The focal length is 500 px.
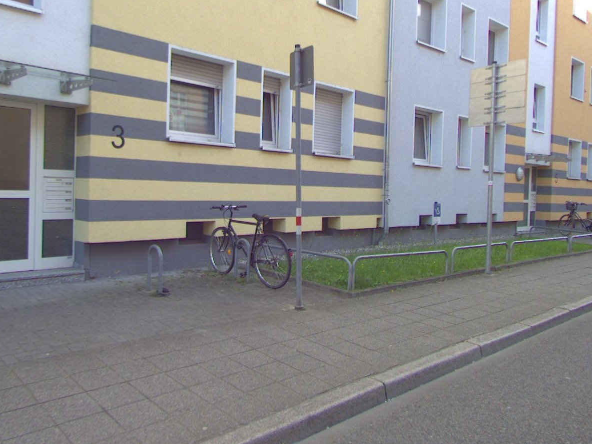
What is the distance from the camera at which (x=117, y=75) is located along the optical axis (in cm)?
640

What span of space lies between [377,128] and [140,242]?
5961 mm

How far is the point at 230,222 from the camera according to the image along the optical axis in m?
7.35

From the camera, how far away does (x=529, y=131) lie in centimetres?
1607

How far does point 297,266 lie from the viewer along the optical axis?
770cm

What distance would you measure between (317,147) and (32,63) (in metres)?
5.60

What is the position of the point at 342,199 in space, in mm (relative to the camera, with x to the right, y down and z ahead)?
(920, -446, 10146)

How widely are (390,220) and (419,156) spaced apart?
7.33 feet

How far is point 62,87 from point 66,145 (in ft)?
2.79

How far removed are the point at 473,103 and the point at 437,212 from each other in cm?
319

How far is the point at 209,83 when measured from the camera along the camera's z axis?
25.9ft

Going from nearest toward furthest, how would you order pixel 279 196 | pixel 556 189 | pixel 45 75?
pixel 45 75 → pixel 279 196 → pixel 556 189

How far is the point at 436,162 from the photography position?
12400 millimetres

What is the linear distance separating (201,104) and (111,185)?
228 centimetres

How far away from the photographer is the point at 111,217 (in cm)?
651

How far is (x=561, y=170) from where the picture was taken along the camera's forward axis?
58.2 feet

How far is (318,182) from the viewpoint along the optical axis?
9590mm

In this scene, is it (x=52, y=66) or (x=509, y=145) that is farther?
(x=509, y=145)

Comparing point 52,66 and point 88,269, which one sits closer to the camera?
point 52,66

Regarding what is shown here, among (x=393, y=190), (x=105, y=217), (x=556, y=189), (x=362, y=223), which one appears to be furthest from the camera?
(x=556, y=189)

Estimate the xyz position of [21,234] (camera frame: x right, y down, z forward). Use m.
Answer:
(-3.53, 0.16, 6.09)

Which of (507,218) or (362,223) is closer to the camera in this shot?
(362,223)

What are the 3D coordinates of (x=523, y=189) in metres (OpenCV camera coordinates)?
(6.82, -0.96, 15.81)
